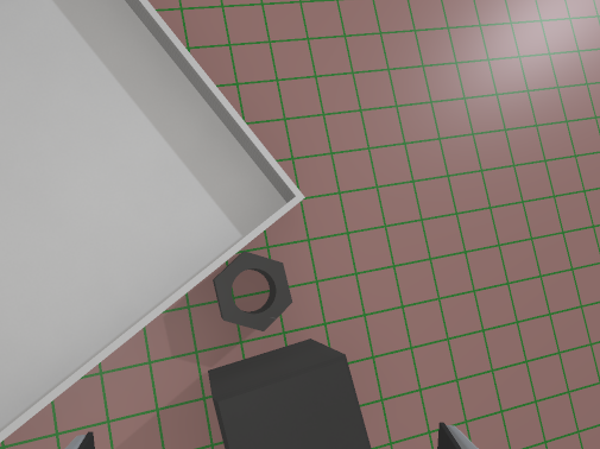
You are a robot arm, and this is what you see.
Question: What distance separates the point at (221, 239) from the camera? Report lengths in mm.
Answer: About 159 mm from the camera.

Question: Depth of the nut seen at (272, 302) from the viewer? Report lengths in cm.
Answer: 15.1 cm or so.

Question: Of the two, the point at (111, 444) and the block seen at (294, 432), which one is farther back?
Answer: The point at (111, 444) is further.

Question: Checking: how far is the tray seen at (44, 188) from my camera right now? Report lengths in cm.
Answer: I'd estimate 14.6 cm.

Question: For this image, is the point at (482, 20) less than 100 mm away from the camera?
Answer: No.

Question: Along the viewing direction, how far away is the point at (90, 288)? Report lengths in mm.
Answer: 145 mm, roughly.

